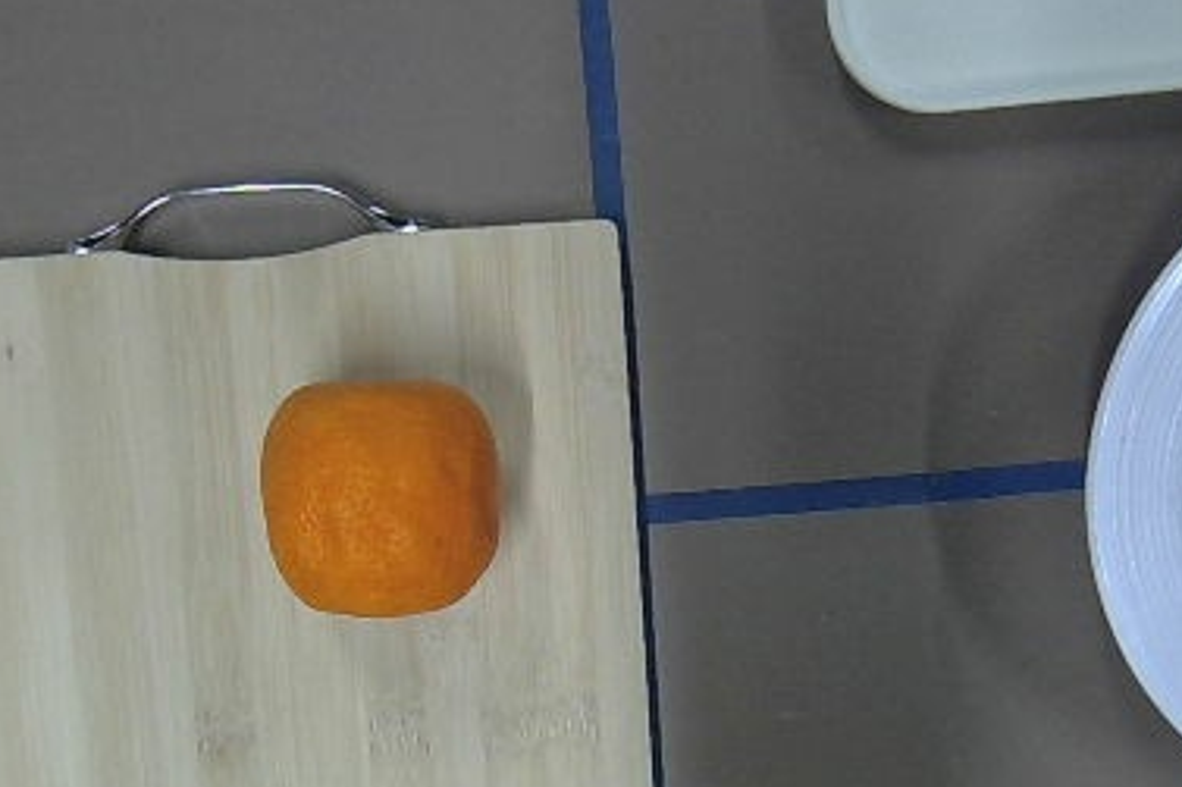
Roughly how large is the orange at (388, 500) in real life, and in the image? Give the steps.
Actual size: about 6.7 cm
Endpoints: (264, 500), (500, 500)
Size in the image = 500 - 264 = 236 px
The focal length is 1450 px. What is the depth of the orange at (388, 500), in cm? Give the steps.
Depth = focal length * actual size / size in the image = 1450 * 6.7 / 236 = 41.2 cm
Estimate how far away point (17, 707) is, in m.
0.48
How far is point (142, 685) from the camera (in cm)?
47.9
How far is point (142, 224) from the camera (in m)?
0.47
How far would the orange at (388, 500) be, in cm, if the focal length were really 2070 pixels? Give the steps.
Depth = focal length * actual size / size in the image = 2070 * 6.7 / 236 = 58.8 cm
